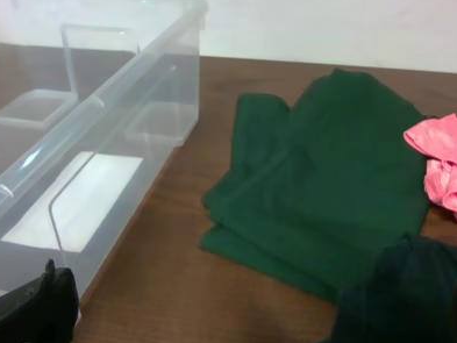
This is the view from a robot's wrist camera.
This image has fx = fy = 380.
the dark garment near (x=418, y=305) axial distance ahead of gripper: 0.09 m
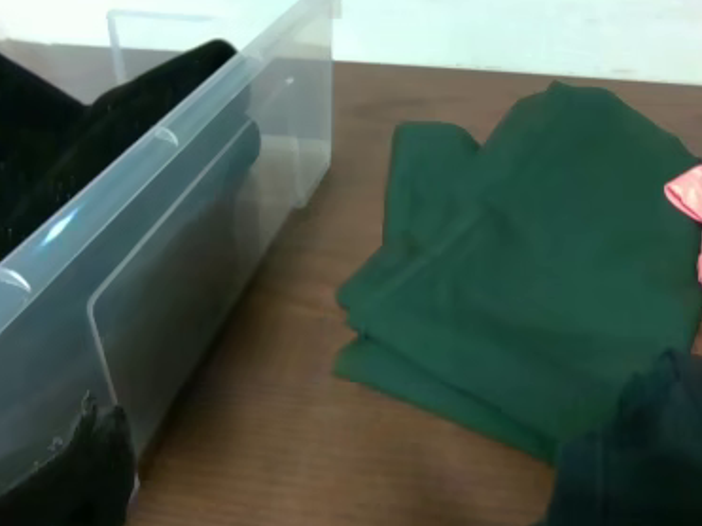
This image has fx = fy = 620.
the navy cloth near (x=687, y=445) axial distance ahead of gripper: 0.10 m
